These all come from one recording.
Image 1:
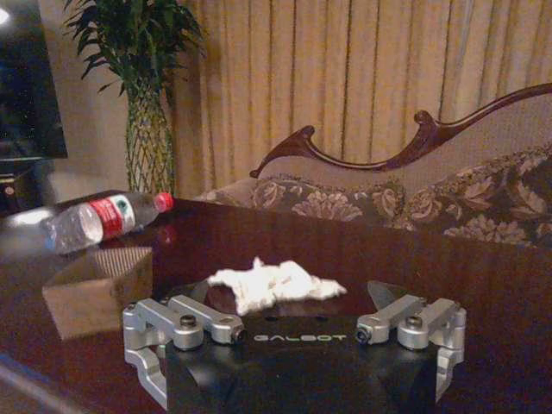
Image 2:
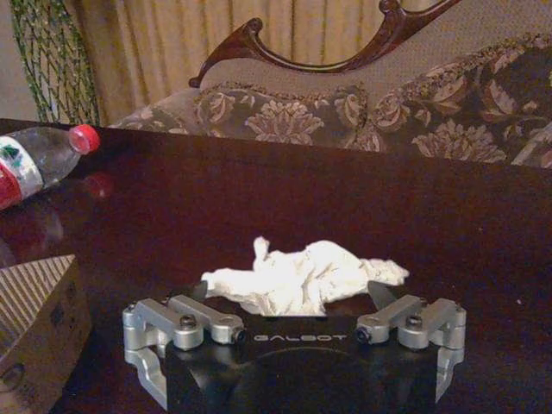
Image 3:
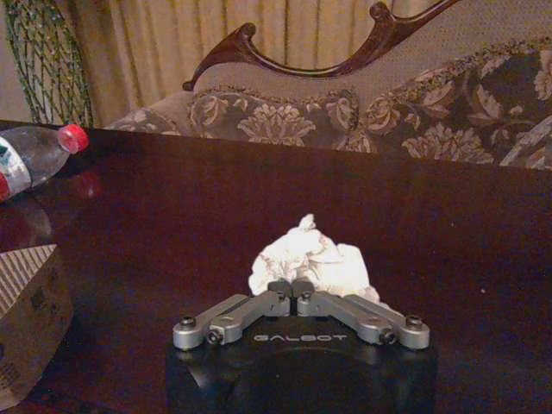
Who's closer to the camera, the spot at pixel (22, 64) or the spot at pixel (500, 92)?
spot at pixel (500, 92)
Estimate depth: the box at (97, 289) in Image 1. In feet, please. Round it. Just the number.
1
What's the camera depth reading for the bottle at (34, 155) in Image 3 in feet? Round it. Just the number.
1
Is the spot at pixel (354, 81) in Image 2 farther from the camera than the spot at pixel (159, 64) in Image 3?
no
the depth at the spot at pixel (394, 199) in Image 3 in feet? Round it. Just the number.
1
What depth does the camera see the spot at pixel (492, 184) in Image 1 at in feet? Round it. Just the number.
4
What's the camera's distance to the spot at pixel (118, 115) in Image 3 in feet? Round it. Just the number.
8
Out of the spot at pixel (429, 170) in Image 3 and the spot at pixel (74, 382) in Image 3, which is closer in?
spot at pixel (74, 382) in Image 3
